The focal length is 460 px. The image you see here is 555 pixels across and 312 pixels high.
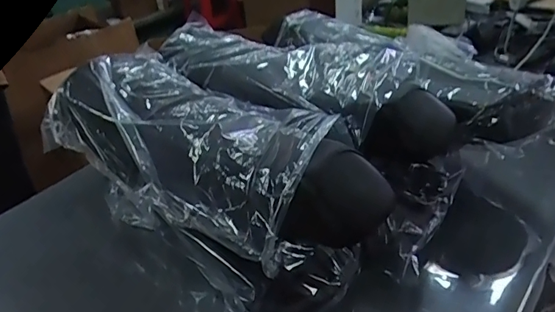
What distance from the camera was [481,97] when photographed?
2.273 feet

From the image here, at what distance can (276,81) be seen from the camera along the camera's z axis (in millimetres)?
717

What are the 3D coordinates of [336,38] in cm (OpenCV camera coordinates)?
(11.7, -23.3, 90.4)

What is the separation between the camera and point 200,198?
540 millimetres

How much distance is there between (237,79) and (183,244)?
27.2cm

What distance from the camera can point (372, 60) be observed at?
737mm

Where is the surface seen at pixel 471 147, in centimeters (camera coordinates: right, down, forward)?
(30.0, -1.4, 70.5)

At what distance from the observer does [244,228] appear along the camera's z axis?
508mm

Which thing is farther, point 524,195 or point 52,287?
point 524,195

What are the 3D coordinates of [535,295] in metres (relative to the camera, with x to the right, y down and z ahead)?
(0.358, 0.194, 0.632)

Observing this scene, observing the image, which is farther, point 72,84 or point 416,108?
point 72,84

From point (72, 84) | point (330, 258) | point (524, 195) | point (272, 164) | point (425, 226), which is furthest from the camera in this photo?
point (524, 195)

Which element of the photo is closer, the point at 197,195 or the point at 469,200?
the point at 197,195

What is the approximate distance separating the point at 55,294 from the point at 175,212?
31.8 cm

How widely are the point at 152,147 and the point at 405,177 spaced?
1.239ft

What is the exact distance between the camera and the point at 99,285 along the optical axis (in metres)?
0.791

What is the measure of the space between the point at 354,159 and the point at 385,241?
16.2 centimetres

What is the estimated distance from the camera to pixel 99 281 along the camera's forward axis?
79.3 centimetres

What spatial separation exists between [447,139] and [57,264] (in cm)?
67.2

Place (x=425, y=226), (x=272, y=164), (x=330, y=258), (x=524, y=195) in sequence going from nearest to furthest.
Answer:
(x=272, y=164) → (x=330, y=258) → (x=425, y=226) → (x=524, y=195)

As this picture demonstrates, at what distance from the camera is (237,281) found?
562 mm

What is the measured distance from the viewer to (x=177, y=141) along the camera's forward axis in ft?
1.945

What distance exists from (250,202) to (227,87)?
30.5 centimetres
